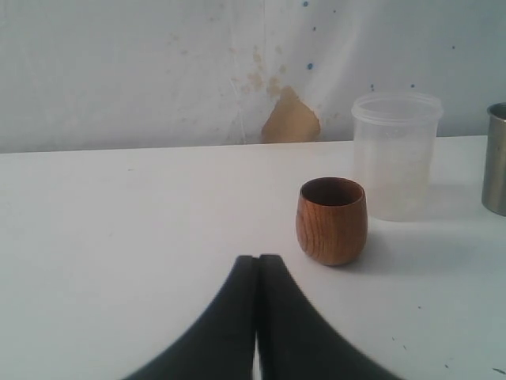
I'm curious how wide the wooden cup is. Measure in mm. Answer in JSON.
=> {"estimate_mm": 74}
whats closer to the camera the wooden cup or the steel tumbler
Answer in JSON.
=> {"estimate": "wooden cup"}
